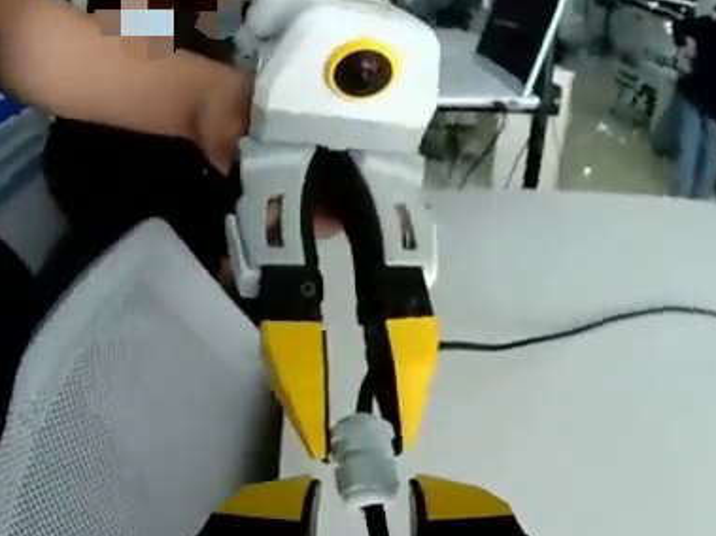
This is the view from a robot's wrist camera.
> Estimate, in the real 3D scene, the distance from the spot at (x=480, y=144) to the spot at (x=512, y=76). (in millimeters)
1760
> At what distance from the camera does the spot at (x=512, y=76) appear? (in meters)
0.546
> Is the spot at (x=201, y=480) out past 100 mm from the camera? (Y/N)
Y
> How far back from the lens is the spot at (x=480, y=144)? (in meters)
2.187
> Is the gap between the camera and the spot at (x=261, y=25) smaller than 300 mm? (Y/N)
Y
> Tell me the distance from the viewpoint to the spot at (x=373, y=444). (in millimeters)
109
